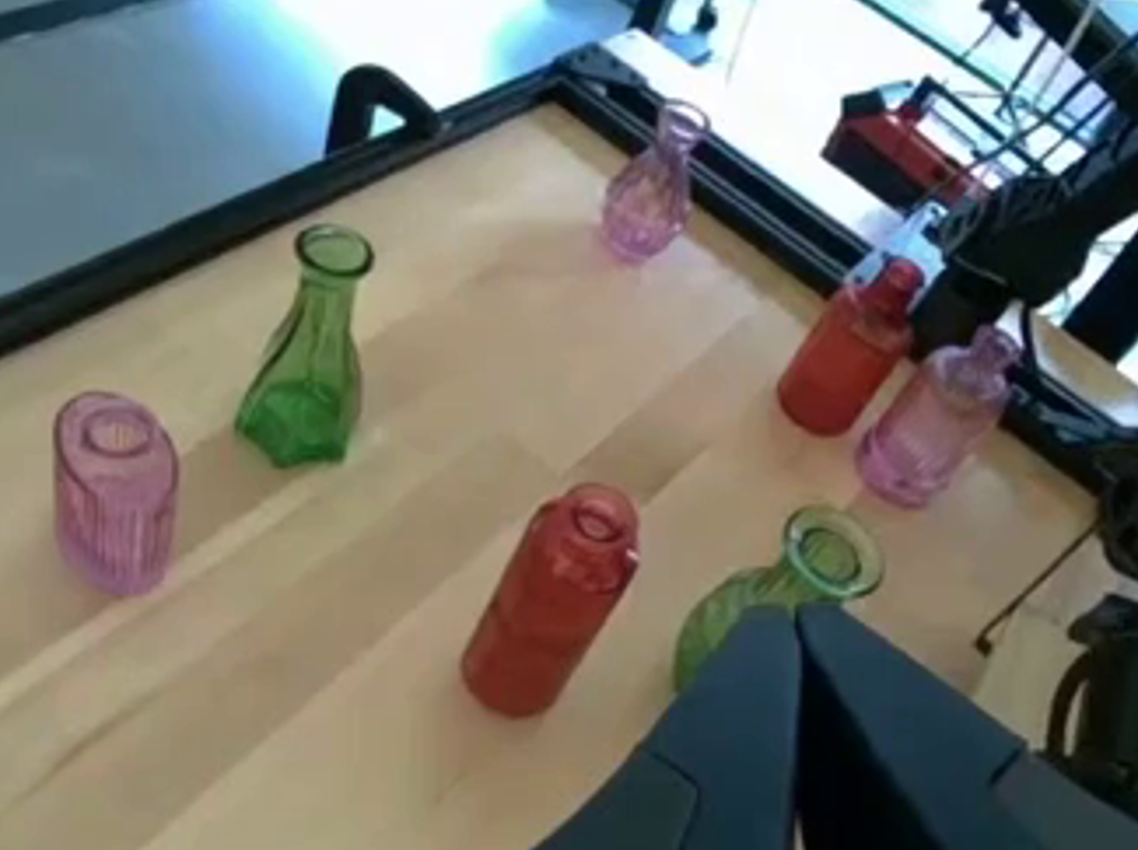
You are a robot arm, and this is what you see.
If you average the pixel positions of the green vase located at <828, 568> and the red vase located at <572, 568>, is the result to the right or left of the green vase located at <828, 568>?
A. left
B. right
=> A. left
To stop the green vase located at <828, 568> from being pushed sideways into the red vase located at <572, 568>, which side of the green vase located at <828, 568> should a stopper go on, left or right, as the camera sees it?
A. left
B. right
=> A. left
